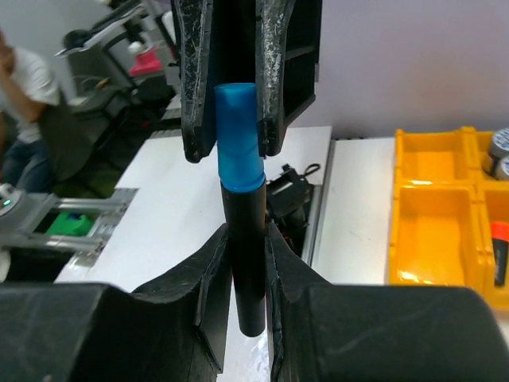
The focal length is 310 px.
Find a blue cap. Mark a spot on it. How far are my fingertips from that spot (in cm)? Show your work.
Where the fingertips would meet: pixel (249, 228), depth ≈ 14.9 cm
Blue cap: pixel (241, 162), depth ≈ 10.4 cm
Forward = object depth - fingertip depth = 10.4 - 14.9 = -4.5 cm
Right of the fingertips ≈ -0.1 cm
Down from the fingertips ≈ -2.8 cm
Distance = sqrt(forward^2 + right^2 + down^2) = sqrt((-4.5)^2 + (-0.1)^2 + (-2.8)^2) = 5.3 cm
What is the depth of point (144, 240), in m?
0.730
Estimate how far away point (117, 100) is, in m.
2.802
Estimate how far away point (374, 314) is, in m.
0.032
